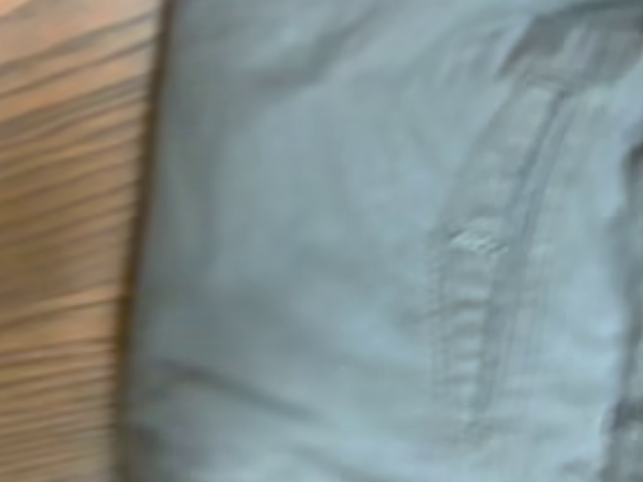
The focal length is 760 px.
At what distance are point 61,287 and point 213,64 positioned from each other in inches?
3.96

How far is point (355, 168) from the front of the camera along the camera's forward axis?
0.300 metres

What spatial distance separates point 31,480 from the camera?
0.973 feet

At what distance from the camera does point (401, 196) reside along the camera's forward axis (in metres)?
0.306

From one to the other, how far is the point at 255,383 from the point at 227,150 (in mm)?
94

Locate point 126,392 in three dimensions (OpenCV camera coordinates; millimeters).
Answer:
(-76, 60, 298)

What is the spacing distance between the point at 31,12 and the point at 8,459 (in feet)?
0.549

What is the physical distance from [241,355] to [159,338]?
3.3 centimetres

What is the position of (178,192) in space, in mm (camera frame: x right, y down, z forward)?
(-54, -18, 288)

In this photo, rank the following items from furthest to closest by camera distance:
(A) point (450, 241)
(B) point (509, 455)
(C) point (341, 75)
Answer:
(B) point (509, 455), (A) point (450, 241), (C) point (341, 75)

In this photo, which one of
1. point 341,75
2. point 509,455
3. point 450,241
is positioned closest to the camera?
point 341,75

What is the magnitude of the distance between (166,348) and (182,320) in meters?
0.013

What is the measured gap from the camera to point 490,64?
30.3 cm

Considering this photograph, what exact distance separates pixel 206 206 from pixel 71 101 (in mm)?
61

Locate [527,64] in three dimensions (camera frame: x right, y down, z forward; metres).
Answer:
(0.083, -0.071, 0.306)

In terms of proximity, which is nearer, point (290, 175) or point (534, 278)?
point (290, 175)

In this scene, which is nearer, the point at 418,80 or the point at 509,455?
the point at 418,80

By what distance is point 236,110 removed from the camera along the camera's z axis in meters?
0.286

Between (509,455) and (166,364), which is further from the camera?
(509,455)

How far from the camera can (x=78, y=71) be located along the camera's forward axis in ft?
0.895

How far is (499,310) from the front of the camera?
32.4 centimetres

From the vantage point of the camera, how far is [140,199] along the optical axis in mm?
285

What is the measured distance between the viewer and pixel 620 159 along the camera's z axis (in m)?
0.322
